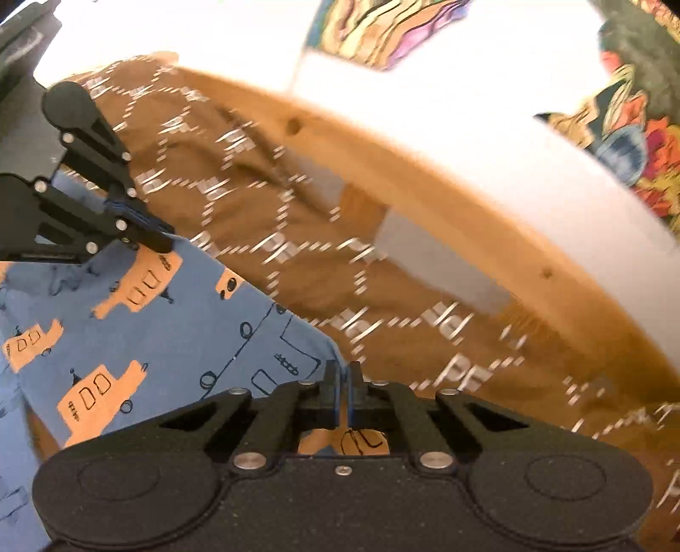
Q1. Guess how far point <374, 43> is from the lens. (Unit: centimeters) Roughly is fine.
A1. 29 cm

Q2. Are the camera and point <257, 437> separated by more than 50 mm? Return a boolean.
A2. true

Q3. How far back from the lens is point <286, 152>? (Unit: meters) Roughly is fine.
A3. 0.32 m

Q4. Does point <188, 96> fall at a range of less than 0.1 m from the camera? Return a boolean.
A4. false

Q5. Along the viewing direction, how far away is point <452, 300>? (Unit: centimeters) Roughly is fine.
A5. 25 cm

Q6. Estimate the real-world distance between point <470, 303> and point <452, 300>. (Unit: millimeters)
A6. 16 mm

